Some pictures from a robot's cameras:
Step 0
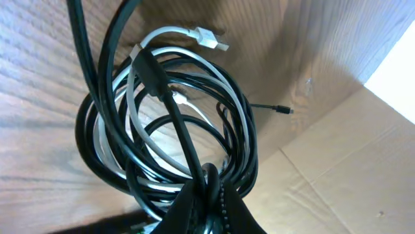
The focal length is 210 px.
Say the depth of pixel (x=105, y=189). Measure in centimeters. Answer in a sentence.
The range from the camera to pixel (x=105, y=189) is 27.0 cm.

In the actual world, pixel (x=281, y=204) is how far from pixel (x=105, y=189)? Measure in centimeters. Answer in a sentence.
Taking depth into account, pixel (x=281, y=204) and pixel (x=105, y=189) are 76.0 cm apart.

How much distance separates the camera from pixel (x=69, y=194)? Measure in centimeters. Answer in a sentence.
Seen from the camera, pixel (x=69, y=194) lies at a depth of 23.1 cm.

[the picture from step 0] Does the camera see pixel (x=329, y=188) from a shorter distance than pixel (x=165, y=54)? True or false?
false

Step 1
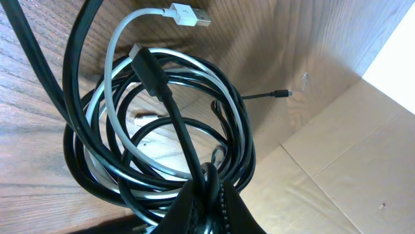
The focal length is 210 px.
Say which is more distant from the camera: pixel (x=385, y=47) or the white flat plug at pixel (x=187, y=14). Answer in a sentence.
Depth comparison of pixel (x=385, y=47) and the white flat plug at pixel (x=187, y=14): the farther is pixel (x=385, y=47).

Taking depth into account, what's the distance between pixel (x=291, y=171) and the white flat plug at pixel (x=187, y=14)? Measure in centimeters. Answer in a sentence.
distance from pixel (x=291, y=171) to the white flat plug at pixel (x=187, y=14) is roughly 84.8 cm

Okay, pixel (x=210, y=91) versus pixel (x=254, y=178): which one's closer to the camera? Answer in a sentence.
Of pixel (x=210, y=91) and pixel (x=254, y=178), the lower depth value goes to pixel (x=210, y=91).

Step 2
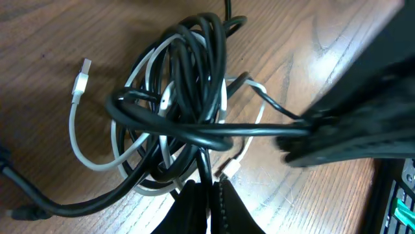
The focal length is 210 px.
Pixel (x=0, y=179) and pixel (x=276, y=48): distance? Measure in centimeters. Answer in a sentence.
The actual distance between pixel (x=0, y=179) and pixel (x=276, y=48) is close to 27.4 cm.

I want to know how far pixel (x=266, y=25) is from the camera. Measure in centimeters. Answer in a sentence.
From where the picture was taken, pixel (x=266, y=25) is about 25.2 cm away.

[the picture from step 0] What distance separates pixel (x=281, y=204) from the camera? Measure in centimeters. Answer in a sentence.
The distance from the camera to pixel (x=281, y=204) is 84.4 cm.

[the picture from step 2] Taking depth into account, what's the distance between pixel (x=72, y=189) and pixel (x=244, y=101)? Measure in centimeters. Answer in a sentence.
The distance from pixel (x=72, y=189) to pixel (x=244, y=101) is 16.6 cm.

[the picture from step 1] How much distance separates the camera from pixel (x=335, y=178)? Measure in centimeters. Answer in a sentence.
The camera sees pixel (x=335, y=178) at a depth of 77.0 cm.

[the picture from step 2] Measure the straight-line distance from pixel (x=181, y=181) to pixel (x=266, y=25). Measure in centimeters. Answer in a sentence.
Pixel (x=266, y=25) lies at a distance from pixel (x=181, y=181) of about 22.5 cm.

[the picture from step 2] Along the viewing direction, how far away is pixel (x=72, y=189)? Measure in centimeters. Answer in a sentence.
The distance from the camera to pixel (x=72, y=189) is 14.7 cm.

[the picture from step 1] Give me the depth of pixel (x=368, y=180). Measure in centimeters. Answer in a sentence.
The camera sees pixel (x=368, y=180) at a depth of 72.3 cm.

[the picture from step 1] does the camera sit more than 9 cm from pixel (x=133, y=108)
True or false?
true

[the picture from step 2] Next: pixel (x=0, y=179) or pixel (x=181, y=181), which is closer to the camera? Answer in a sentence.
Of pixel (x=0, y=179) and pixel (x=181, y=181), the one in front from the camera's view is pixel (x=181, y=181).

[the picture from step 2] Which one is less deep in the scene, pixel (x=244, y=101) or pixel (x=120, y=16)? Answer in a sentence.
Pixel (x=244, y=101) and pixel (x=120, y=16) differ in depth, and the closer of them is pixel (x=120, y=16).

